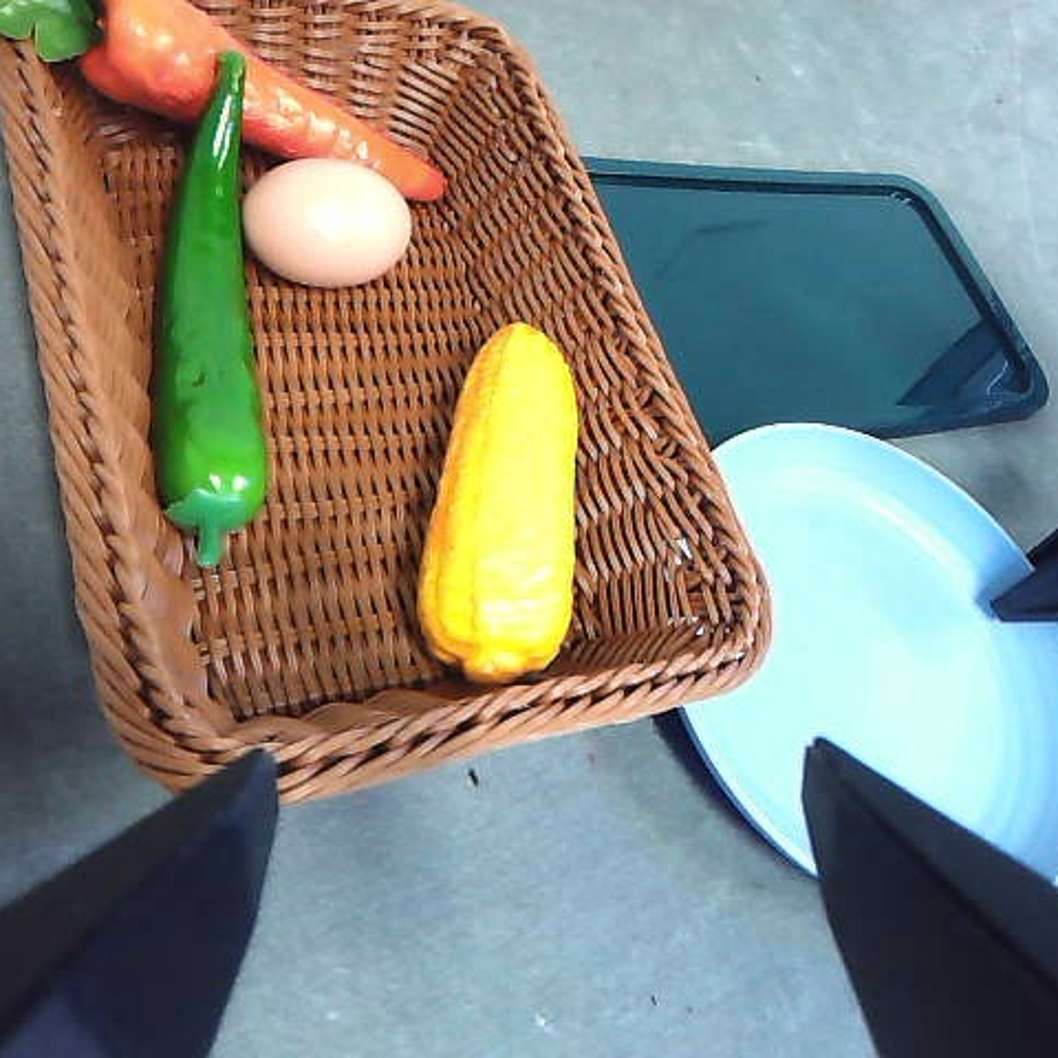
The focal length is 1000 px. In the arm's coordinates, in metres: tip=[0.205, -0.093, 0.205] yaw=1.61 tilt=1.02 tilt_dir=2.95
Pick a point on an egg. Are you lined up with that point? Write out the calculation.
Egg: pixel (329, 219)
Going straight down, the gripper lands at: (300, 1031)
Offset right in the picture ≈ -0.033 m, after correcting for the viewing angle (in raw pixels, the point is right of the landing spot)
Offset up in the picture ≈ 0.244 m
Picture right, in the arm's axes = (cos(yaw), sin(yaw)) = (cos(1.61), sin(1.61)) = (-0.039, 0.999)
Picture up, in the arm's axes = (-sin(yaw), cos(yaw)) = (-0.999, -0.039)
Move = offset right · picture right + offset up · picture up = -0.033 · (-0.039, 0.999) + 0.244 · (-0.999, -0.039) = (-0.242, -0.042) m
Goal = tip + move = (0.205, -0.093) + (-0.242, -0.042) = (-0.037, -0.135) m
Length of the move = √((-0.242)² + (-0.042)²) = 0.246 m
Lined up (within 0.02 m)? 0.246 ≥ 0.02, so no
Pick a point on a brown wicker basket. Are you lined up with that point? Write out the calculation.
Brown wicker basket: pixel (353, 748)
Going straight down, the gripper lands at: (300, 1031)
Offset right in the picture ≈ -0.005 m, after correcting for the viewing angle (in raw pixels, the point is right of the landing spot)
Offset up in the picture ≈ 0.051 m
Picture right, in the arm's axes = (cos(yaw), sin(yaw)) = (cos(1.61), sin(1.61)) = (-0.039, 0.999)
Picture up, in the arm's axes = (-sin(yaw), cos(yaw)) = (-0.999, -0.039)
Move = offset right · picture right + offset up · picture up = -0.005 · (-0.039, 0.999) + 0.051 · (-0.999, -0.039) = (-0.051, -0.007) m
Goal = tip + move = (0.205, -0.093) + (-0.051, -0.007) = (0.154, -0.100) m
Length of the move = √((-0.051)² + (-0.007)²) = 0.051 m
Lined up (within 0.02 m)? 0.051 ≥ 0.02, so no
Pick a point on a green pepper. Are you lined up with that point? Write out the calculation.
Green pepper: pixel (208, 331)
Going straight down, the gripper lands at: (300, 1031)
Offset right in the picture ≈ -0.064 m
Offset up in the picture ≈ 0.190 m
Picture right, in the arm's axes = (cos(yaw), sin(yaw)) = (cos(1.61), sin(1.61)) = (-0.039, 0.999)
Picture up, in the arm's axes = (-sin(yaw), cos(yaw)) = (-0.999, -0.039)
Move = offset right · picture right + offset up · picture up = -0.064 · (-0.039, 0.999) + 0.190 · (-0.999, -0.039) = (-0.187, -0.071) m
Goal = tip + move = (0.205, -0.093) + (-0.187, -0.071) = (0.018, -0.164) m
Length of the move = √((-0.187)² + (-0.071)²) = 0.200 m
Lined up (within 0.02 m)? 0.200 ≥ 0.02, so no
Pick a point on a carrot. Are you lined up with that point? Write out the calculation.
Carrot: pixel (303, 120)
Going straight down, the gripper lands at: (300, 1031)
Offset right in the picture ≈ -0.050 m
Offset up in the picture ≈ 0.291 m
Picture right, in the arm's axes = (cos(yaw), sin(yaw)) = (cos(1.61), sin(1.61)) = (-0.039, 0.999)
Picture up, in the arm's axes = (-sin(yaw), cos(yaw)) = (-0.999, -0.039)
Move = offset right · picture right + offset up · picture up = -0.050 · (-0.039, 0.999) + 0.291 · (-0.999, -0.039) = (-0.289, -0.061) m
Goal = tip + move = (0.205, -0.093) + (-0.289, -0.061) = (-0.084, -0.154) m
Length of the move = √((-0.289)² + (-0.061)²) = 0.295 m
Lined up (within 0.02 m)? 0.295 ≥ 0.02, so no
